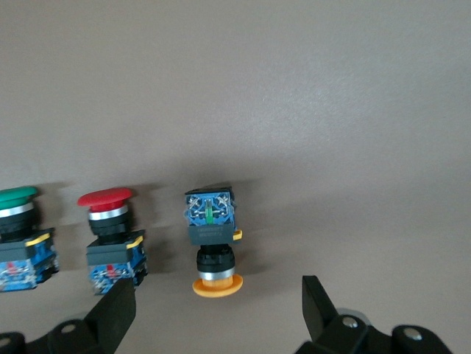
With fingertips that can travel 20 centimetres in a straight line, would the gripper manage to reach the red button near (111,239)?
(a) No
(b) Yes
b
In terms of the image's left and right, which way does the red button near (111,239) go to reach the yellow button near (212,239)?
(a) left
(b) right
b
Is a 2.7 centimetres forward movement of the gripper going to undershoot the yellow button near (212,239) with the fingertips?
(a) Yes
(b) No
a
